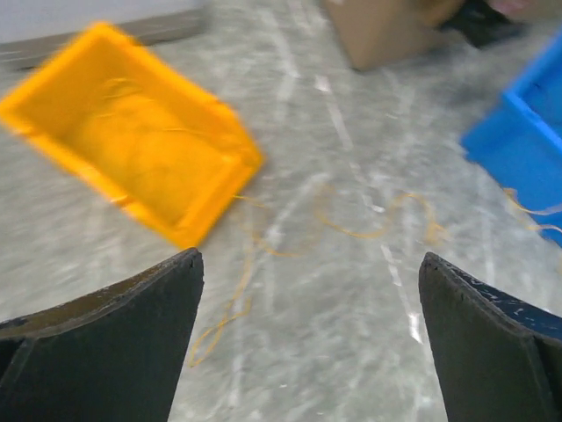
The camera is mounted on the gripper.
> How far must I translate sideways so my jaws align with the orange plastic bin located at 88,176? In centimeters, please.
left: 18.0 centimeters
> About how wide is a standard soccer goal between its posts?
A standard soccer goal is about 7.32 metres (24 feet) wide between the posts.
> How far is it, along the gripper's heading, from the fingertips to the orange plastic bin located at 88,176? In centimeters, please.
12.3 centimeters
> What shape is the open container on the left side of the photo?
It is a rectangular box with an open top.
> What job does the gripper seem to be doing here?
Probably picking up thin strands
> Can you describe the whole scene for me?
Two dark gripper fingers reach in from the bottom corners over a grey, mottled surface. Thin orange-yellow strands lie loosely across it, with an orange bin on the left and part of a blue container on the right. A brown object and a few blurry items are visible along the top edge.
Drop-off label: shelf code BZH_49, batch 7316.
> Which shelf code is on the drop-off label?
BZH_49
